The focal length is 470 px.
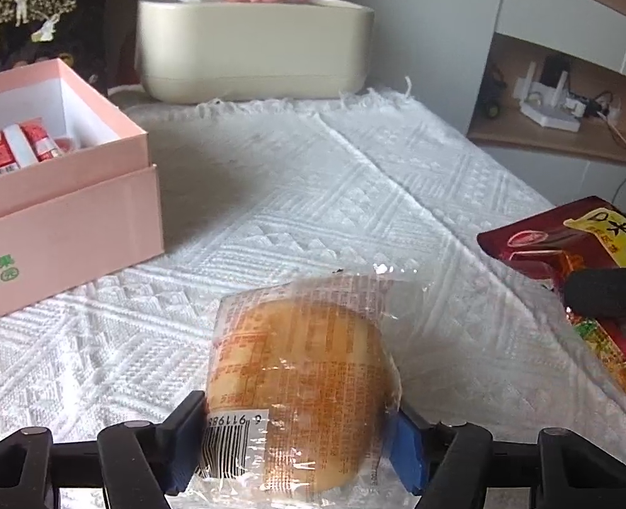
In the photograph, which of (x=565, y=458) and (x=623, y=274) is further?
(x=623, y=274)

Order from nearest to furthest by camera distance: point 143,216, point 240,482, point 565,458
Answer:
point 565,458, point 240,482, point 143,216

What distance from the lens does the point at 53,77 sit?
1.024ft

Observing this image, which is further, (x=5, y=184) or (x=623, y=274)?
(x=5, y=184)

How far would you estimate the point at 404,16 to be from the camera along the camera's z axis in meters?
1.009

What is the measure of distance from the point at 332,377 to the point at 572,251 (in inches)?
5.26

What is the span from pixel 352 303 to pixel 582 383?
138 mm

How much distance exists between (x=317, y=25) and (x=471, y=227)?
25.3cm

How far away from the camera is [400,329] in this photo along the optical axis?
0.218 metres

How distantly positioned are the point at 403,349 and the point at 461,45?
1.103 metres

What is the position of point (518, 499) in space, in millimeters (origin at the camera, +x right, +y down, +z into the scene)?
(76, 88, 144)

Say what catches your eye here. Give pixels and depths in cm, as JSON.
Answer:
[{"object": "white cloth", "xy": [322, 188], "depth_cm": 31.9}]

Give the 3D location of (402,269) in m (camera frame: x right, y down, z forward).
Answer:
(0.049, 0.008, 0.257)

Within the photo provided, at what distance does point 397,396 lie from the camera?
0.137 m

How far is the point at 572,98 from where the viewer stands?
5.292ft

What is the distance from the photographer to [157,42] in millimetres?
384

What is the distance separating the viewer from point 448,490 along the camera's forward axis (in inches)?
2.83

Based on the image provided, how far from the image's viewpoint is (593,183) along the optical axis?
150.3 centimetres
